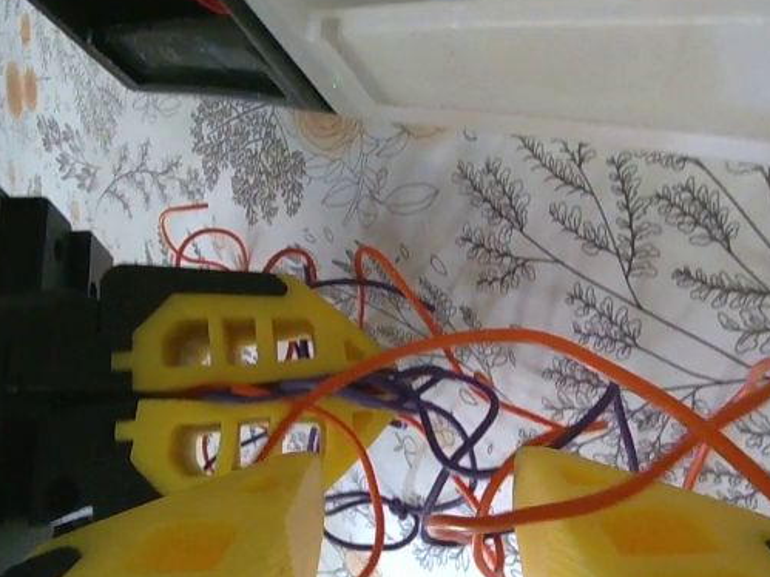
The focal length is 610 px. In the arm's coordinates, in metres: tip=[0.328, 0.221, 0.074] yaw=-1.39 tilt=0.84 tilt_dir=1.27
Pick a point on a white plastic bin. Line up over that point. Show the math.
White plastic bin: pixel (719, 13)
Spot straight below the gripper: (597, 388)
Offset right in the image: about 0.037 m
Offset up in the image: about 0.065 m
Image right, in the arm's axes = (cos(yaw), sin(yaw)) = (cos(-1.39), sin(-1.39)) = (0.180, -0.984)
Image up, in the arm's axes = (-sin(yaw), cos(yaw)) = (0.984, 0.180)
Move = offset right * image right + offset up * image up = 0.037 * (0.180, -0.984) + 0.065 * (0.984, 0.180) = (0.071, -0.025) m
Target = tip + move = (0.328, 0.221) + (0.071, -0.025) = (0.399, 0.196) m
Distance to move = sqrt(0.071^2 + (-0.025)^2) = 0.075 m
Lined up before moving (within 0.02 m)? 0.075 >= 0.02, so no
